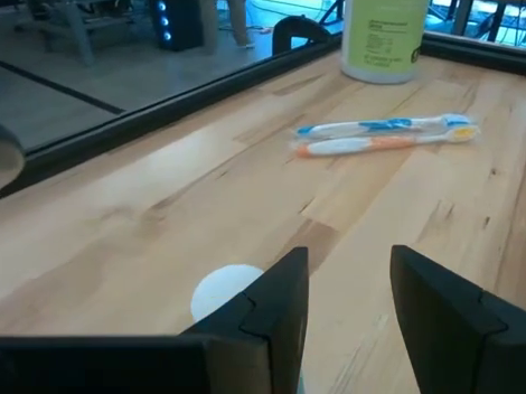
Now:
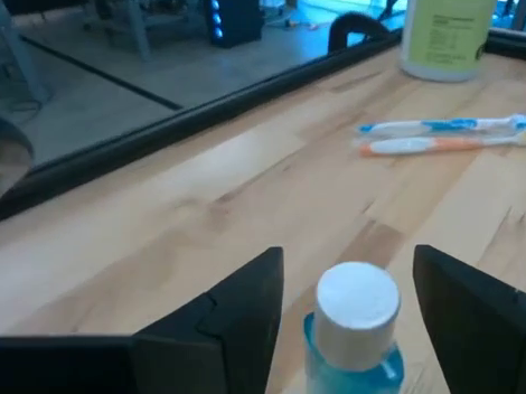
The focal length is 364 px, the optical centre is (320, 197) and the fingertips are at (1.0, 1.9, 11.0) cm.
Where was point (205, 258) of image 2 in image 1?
[136, 267]
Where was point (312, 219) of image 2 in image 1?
[249, 222]
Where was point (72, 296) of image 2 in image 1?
out of view
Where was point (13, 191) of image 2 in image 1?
out of view
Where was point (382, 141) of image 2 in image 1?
[320, 142]
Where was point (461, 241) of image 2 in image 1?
[393, 235]
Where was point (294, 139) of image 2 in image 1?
[234, 143]
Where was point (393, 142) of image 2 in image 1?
[330, 143]
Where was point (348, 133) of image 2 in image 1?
[287, 135]
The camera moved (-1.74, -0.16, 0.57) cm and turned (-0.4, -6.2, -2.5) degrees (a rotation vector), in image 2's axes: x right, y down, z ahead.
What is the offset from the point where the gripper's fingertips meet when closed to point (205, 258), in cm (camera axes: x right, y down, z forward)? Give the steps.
In image 1: (136, 267)
Lens distortion: small
Without the rotation = (136, 267) rotated by (0.4, 6.2, 2.5) degrees = (181, 254)
Disparity in x = 181 - 205 = -24 px
Pixels from centre = 181 - 320 = -139 px
Depth = (focal length × move right - pixels from centre × move ahead) / disparity = (364 × (-1.74) - (-139) × 0.57) / (-24) = (-633.36 - (-79.23)) / (-24) = -554.13 / (-24) = 23.1 cm
Right of the camera = (x - centre x) × depth / focal length = (205 - 320) × 23.1 / 364 = -7.3 cm
Down from the camera = (y - centre y) × depth / focal length = (258 - 197) × 23.1 / 364 = 3.9 cm
Offset = (right, down, depth) - fingertips = (-7.3, 3.9, 23.1) - (1.0, 1.9, 11.0) = (-8.3, 2.0, 12.1) cm
Between the fingers? no
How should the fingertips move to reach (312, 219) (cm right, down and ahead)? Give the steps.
In image 1: (249, 222)
Lens distortion: small
Without the rotation = (249, 222) rotated by (0.4, 6.2, 2.5) degrees = (288, 217)
Disparity in x = 288 - 312 = -24 px
Pixels from centre = 288 - 320 = -32 px
Depth = (focal length × move right - pixels from centre × move ahead) / disparity = (364 × (-1.74) - (-32) × 0.57) / (-24) = (-633.36 - (-18.24)) / (-24) = -615.12 / (-24) = 25.6 cm
Right of the camera = (x - centre x) × depth / focal length = (312 - 320) × 25.6 / 364 = -0.6 cm
Down from the camera = (y - centre y) × depth / focal length = (219 - 197) × 25.6 / 364 = 1.5 cm
Offset = (right, down, depth) - fingertips = (-0.6, 1.5, 25.6) - (1.0, 1.9, 11.0) = (-1.6, -0.4, 14.6) cm
Between the fingers? no
